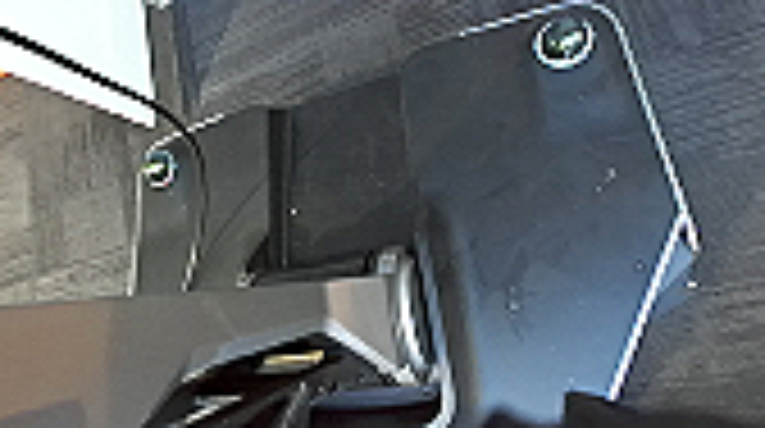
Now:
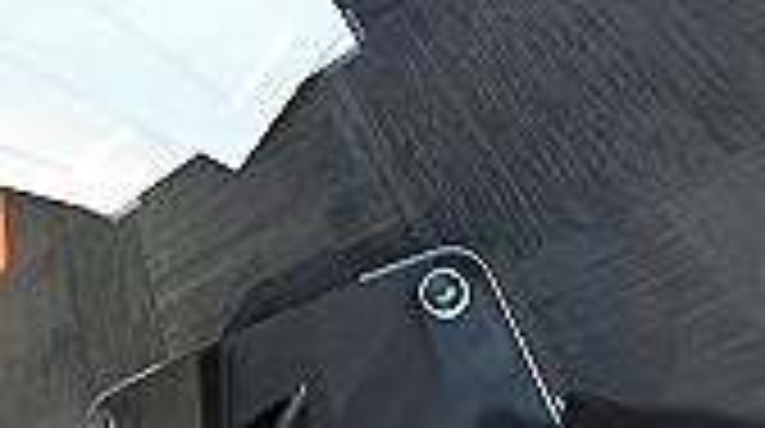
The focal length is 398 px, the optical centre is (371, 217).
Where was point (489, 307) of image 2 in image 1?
[612, 60]
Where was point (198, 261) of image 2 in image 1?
[247, 56]
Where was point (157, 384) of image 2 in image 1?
[220, 134]
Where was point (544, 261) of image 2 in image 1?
hidden
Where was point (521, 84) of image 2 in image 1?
out of view
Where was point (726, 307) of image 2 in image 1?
out of view
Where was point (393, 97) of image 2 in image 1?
out of view
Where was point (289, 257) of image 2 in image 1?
[349, 58]
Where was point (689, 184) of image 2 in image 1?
out of view
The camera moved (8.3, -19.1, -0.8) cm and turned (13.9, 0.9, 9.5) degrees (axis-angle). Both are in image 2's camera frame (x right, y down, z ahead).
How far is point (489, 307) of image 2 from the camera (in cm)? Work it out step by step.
Match in image 1: (612, 60)
Lens distortion: small
With the camera's turn undone = (612, 60) rotated by (-13.9, -0.9, -9.5) degrees = (568, 131)
Disparity in y = 131 - 307 = -176 px
Pixels from centre = 131 - 217 = -86 px
Depth = (focal length * move down - pixels from centre * move ahead) / disparity = (398 * (-19.1) - (-86) * (-0.8)) / (-176) = (-7601.8 - 68.8) / (-176) = -7670.6 / (-176) = 43.6 cm
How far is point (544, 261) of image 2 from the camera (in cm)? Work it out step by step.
Match in image 1: hidden, so can't triangulate
Estimated depth ≈ 68.2 cm
